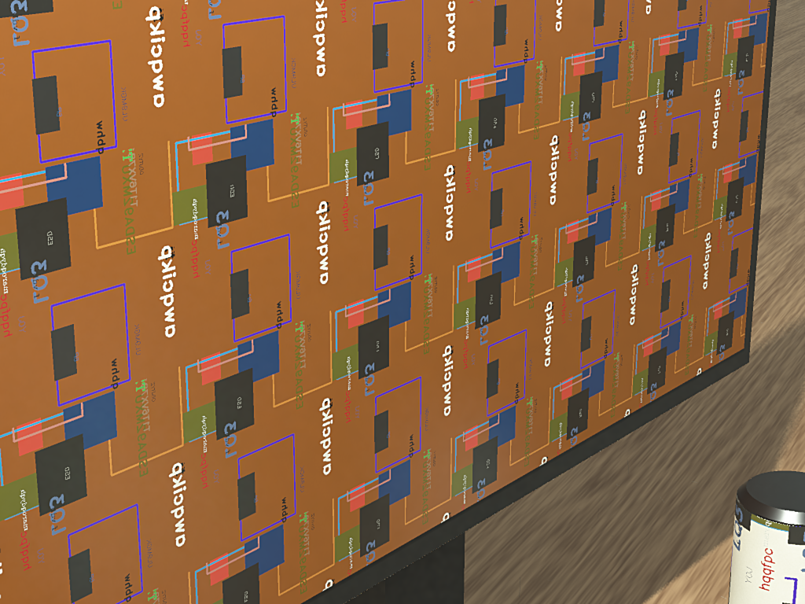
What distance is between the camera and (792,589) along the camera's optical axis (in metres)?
0.668

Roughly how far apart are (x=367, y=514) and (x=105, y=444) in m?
0.144

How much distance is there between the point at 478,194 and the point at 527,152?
0.036 m

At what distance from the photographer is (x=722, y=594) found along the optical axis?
2.831 feet

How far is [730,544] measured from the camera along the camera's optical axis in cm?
92.2

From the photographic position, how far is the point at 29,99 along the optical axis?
1.355 feet

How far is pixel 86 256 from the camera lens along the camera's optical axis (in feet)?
1.444

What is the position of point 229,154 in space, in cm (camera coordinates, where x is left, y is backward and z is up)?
(5.5, -47.8, 4.7)

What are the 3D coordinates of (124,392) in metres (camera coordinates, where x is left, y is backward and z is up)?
(0.086, -0.462, -0.028)

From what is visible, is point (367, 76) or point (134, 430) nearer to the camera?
point (134, 430)

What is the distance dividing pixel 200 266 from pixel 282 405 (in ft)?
0.228

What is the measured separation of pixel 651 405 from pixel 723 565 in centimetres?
19.5

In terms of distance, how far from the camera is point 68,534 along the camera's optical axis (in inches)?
17.93

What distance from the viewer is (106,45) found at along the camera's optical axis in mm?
430

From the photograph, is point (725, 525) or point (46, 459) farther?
point (725, 525)

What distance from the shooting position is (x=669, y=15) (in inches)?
26.96

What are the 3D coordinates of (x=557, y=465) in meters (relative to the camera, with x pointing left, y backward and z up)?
(-0.071, -0.685, -0.075)

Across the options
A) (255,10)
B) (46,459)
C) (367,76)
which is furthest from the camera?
(367,76)

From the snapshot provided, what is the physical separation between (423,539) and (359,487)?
0.056m

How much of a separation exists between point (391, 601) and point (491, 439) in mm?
80

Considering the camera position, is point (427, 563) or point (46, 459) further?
point (427, 563)

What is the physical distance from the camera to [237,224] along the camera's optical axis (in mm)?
488

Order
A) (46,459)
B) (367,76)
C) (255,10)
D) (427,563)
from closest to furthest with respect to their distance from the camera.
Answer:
1. (46,459)
2. (255,10)
3. (367,76)
4. (427,563)
